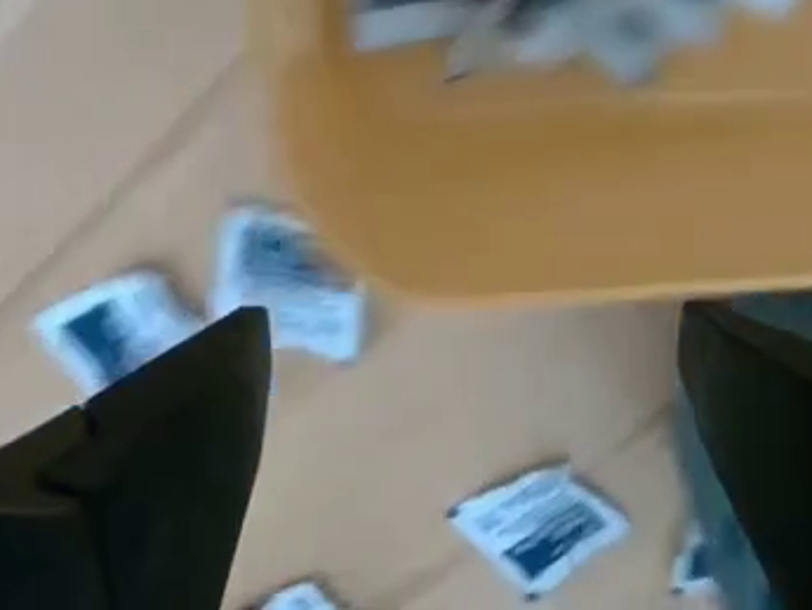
To line up with the thin white packet located at (118, 321), the gripper must shift left.
Along the gripper's pointing direction, the thin white packet located at (118, 321) lies ahead of the fingertips by 11.1 cm.
